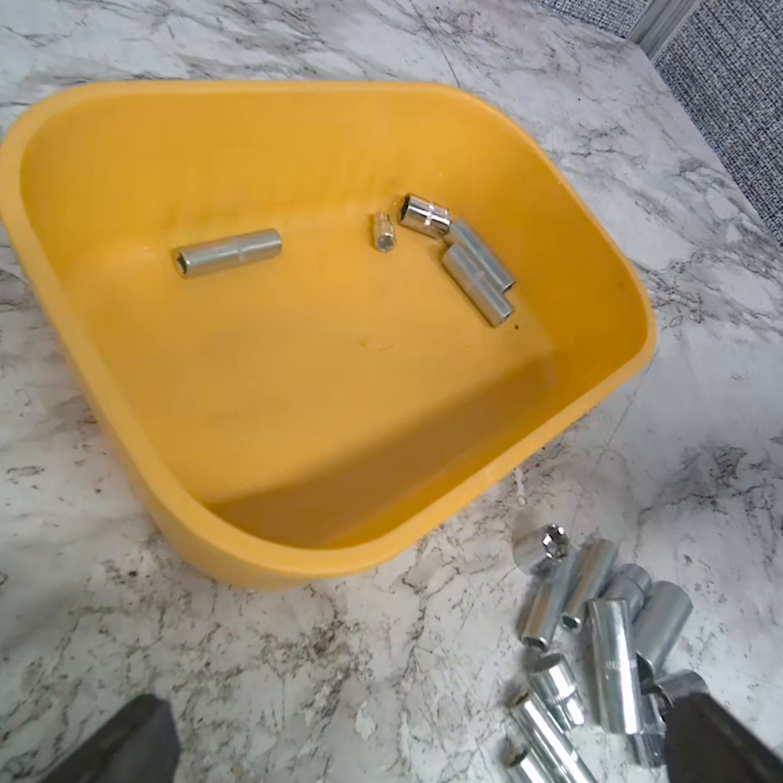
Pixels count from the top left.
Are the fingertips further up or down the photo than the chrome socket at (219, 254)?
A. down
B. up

A. down

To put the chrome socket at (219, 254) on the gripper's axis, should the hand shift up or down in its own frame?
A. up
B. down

A. up

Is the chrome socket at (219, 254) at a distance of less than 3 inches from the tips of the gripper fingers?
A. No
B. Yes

A. No

